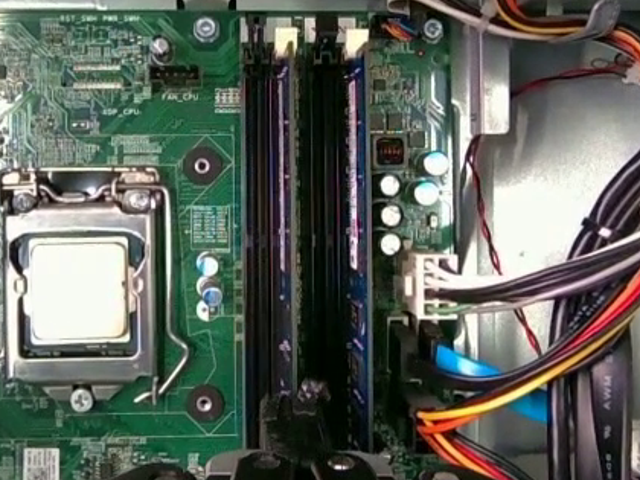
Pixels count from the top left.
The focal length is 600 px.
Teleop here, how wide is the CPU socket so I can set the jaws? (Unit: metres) 0.050
